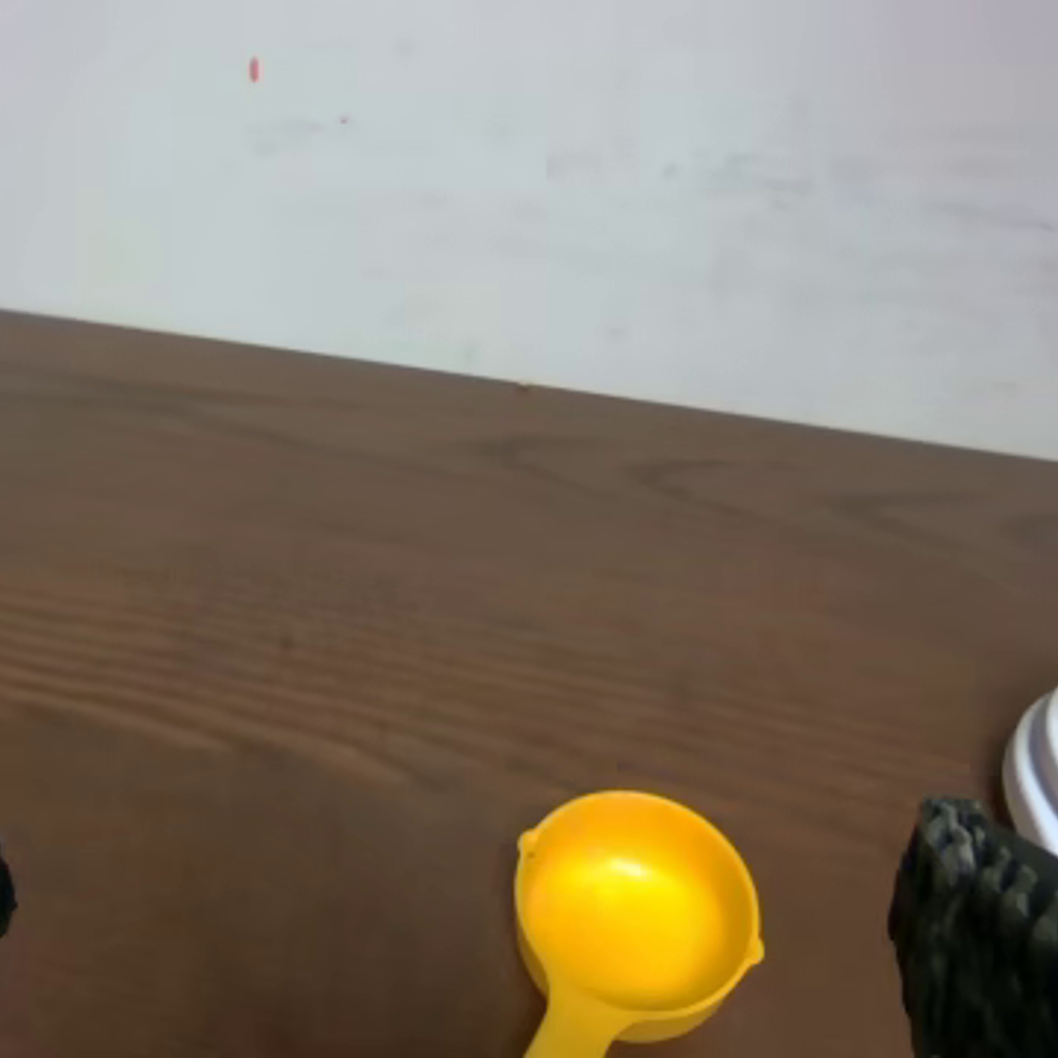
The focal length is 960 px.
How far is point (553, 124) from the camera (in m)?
0.537
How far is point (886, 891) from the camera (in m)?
0.298
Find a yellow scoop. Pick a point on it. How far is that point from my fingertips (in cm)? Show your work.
Where the fingertips would meet: pixel (453, 867), depth ≈ 9.5 cm
Yellow scoop: pixel (639, 906), depth ≈ 27.5 cm
Ahead = object depth − fingertip depth = 27.5 − 9.5 = 18.0 cm
Right of the fingertips ≈ 5.2 cm
Down from the fingertips ≈ 7.5 cm
Total distance = √(ahead² + right² + down²) = √(18.0² + 5.2² + 7.5²) = 20.2 cm
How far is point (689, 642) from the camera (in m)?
0.398
